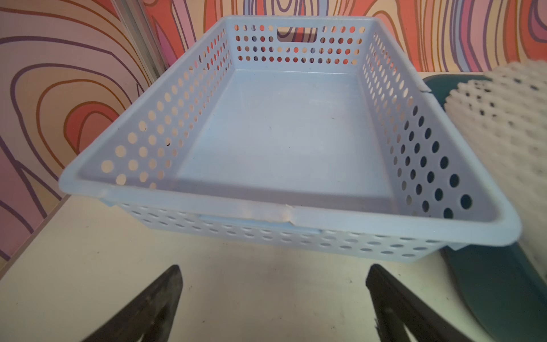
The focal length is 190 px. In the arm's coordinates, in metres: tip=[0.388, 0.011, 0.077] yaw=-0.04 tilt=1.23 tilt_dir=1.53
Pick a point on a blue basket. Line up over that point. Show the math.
Blue basket: pixel (325, 220)
Spot straight below the gripper: (275, 304)
Error right in the picture ~ 0.026 m
Error up in the picture ~ 0.019 m
Picture right, in the arm's axes = (cos(yaw), sin(yaw)) = (cos(-0.04), sin(-0.04)) = (0.999, -0.040)
Picture up, in the arm's axes = (-sin(yaw), cos(yaw)) = (0.040, 0.999)
Move = error right * picture right + error up * picture up = 0.026 * (0.999, -0.040) + 0.019 * (0.040, 0.999) = (0.027, 0.018) m
Target = tip + move = (0.388, 0.011) + (0.027, 0.018) = (0.415, 0.029) m
Length of the move = sqrt(0.027**2 + 0.018**2) = 0.032 m
Lined up to begin with (within 0.02 m)? 0.032 >= 0.02, so no
